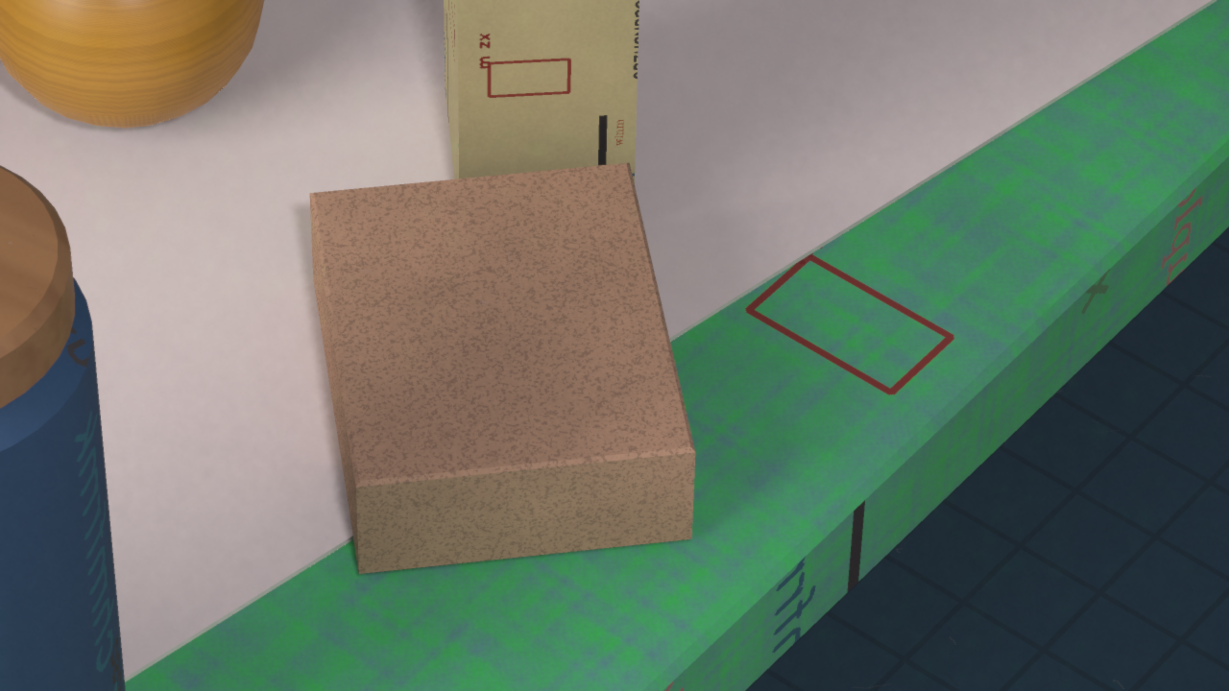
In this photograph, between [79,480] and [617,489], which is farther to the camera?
[617,489]

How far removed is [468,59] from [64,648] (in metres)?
0.187

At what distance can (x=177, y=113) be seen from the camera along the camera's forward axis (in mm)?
987

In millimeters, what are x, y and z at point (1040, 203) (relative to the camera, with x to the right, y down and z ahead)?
(90, -30, 993)

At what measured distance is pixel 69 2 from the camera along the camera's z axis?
0.964 metres

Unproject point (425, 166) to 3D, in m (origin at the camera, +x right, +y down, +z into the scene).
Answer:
(-0.040, -0.038, 0.996)

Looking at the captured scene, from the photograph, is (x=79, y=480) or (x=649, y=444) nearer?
(x=79, y=480)

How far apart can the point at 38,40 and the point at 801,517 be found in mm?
189

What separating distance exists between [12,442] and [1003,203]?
29.3 centimetres

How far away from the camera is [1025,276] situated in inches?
38.47

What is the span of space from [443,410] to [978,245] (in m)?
0.137

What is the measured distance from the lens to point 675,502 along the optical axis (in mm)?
913

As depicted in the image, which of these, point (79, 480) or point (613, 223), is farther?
point (613, 223)

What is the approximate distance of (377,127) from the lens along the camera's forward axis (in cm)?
100.4

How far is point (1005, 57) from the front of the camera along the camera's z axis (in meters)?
1.023

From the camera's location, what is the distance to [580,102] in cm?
95.8

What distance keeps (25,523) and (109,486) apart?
148 mm

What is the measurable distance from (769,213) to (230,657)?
0.163 metres

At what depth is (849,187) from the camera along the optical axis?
3.259 ft

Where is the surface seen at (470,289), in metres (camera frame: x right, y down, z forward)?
(-0.029, -0.011, 0.932)

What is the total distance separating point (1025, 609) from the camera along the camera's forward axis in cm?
210.5
